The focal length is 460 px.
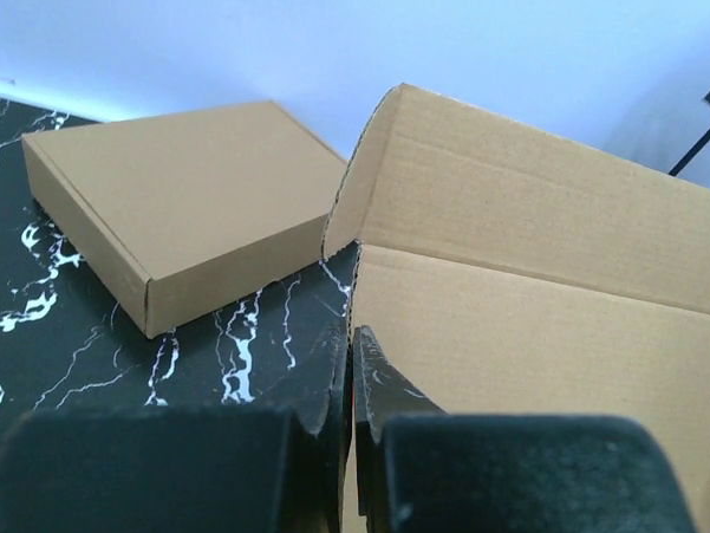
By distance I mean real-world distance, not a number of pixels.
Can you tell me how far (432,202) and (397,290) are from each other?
0.037 meters

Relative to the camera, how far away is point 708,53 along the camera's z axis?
535 mm

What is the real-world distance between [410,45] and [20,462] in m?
0.543

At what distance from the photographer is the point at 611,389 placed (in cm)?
22.6

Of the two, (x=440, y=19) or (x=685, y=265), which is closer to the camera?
(x=685, y=265)

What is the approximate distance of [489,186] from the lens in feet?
0.598

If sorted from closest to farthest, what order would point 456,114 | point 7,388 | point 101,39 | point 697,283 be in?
point 456,114, point 697,283, point 7,388, point 101,39

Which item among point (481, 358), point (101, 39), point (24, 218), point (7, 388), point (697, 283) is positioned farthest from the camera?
point (101, 39)

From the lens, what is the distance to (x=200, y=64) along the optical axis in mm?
504

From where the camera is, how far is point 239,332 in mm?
375

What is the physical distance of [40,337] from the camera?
0.319 metres

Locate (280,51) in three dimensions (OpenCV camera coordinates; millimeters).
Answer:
(-80, -232, 501)

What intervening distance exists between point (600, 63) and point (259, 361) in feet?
1.664

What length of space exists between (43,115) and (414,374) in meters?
0.503

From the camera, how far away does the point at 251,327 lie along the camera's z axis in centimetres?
38.3

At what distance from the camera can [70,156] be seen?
1.197 feet

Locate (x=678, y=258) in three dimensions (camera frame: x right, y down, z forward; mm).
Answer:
(155, -4, 217)

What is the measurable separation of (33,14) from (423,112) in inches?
19.24

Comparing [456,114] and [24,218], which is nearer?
[456,114]

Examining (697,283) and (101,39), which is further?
(101,39)

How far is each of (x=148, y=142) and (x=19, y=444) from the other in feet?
1.396

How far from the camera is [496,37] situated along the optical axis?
50.5 centimetres

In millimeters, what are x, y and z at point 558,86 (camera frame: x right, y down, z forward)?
(244, -215, 551)
